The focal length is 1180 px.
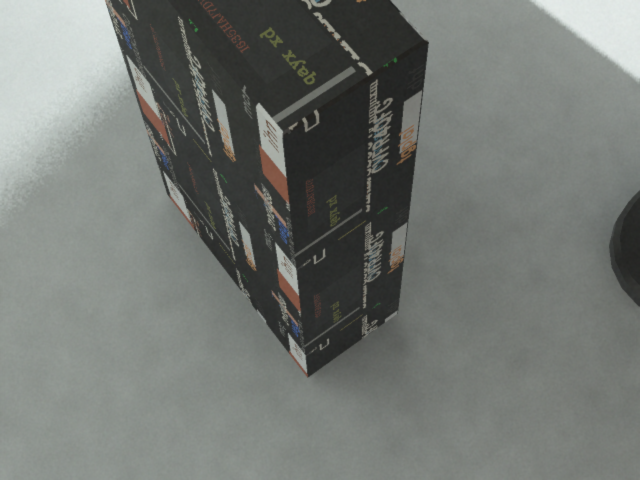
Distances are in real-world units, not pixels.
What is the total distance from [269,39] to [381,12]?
2.5cm

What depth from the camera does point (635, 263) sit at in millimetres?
397

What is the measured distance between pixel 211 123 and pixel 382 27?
5.9cm

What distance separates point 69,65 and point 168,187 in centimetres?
7.3

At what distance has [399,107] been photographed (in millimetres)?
266

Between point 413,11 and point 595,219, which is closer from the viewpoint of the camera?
point 595,219

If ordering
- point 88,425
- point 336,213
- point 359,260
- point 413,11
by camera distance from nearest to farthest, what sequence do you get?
point 336,213 → point 359,260 → point 88,425 → point 413,11

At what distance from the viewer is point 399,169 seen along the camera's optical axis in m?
0.296

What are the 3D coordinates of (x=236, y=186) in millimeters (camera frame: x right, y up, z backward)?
(-22, 14, -308)

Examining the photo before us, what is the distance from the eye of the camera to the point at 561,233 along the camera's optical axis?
1.355ft

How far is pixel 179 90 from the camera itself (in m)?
0.299

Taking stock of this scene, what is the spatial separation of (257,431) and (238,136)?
14.4cm

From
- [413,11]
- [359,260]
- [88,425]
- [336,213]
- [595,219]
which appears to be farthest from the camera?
[413,11]

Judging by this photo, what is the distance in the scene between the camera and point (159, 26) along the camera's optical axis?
27.6 cm

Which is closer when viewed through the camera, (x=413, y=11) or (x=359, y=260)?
(x=359, y=260)

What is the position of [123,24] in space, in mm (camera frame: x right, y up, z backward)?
(-52, 57, -310)

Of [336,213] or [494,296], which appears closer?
[336,213]

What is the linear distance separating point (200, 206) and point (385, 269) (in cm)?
6.5

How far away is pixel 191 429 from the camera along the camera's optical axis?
38.8cm

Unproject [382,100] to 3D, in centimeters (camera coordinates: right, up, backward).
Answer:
(1.4, 3.0, -25.7)

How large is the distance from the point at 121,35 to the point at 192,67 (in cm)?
5.8

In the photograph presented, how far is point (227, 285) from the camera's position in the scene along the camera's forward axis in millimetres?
408

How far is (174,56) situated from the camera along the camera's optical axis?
11.06 inches
